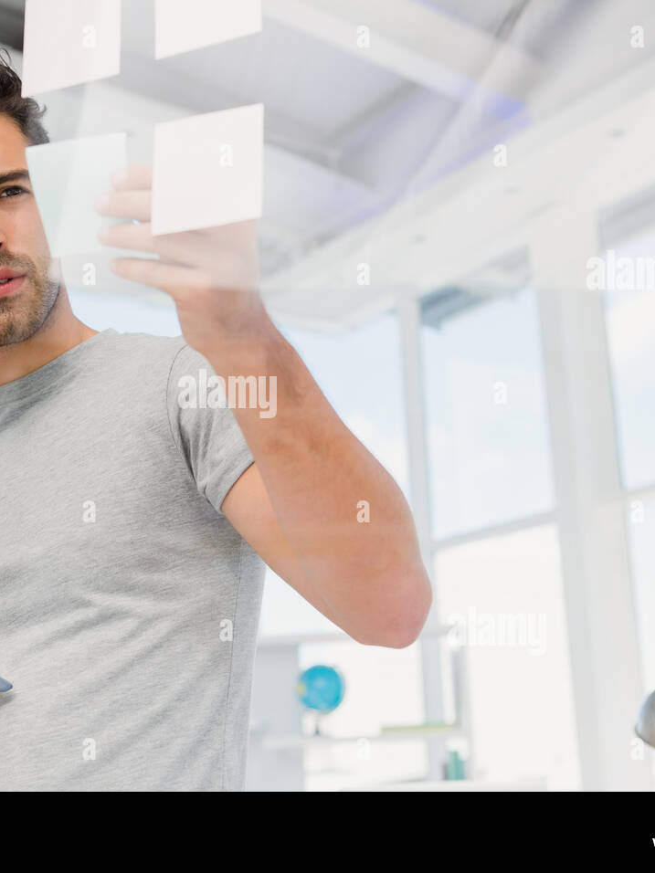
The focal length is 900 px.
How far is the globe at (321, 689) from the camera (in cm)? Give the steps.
Edge pixels: (322, 664), (322, 714)
Physical size: about 8.8 cm
Apparent size = 714 - 664 = 50 px
Distance = focal length * physical size / apparent size = 900 * 8.8 / 50 = 158.4 cm
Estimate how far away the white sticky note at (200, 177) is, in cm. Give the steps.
Edge pixels: (206, 113), (205, 228)
Physical size: about 6.9 cm
Apparent size = sqrt((206 - 205)^2 + (228 - 113)^2) = 115 px
Distance = focal length * physical size / apparent size = 900 * 6.9 / 115 = 54.0 cm
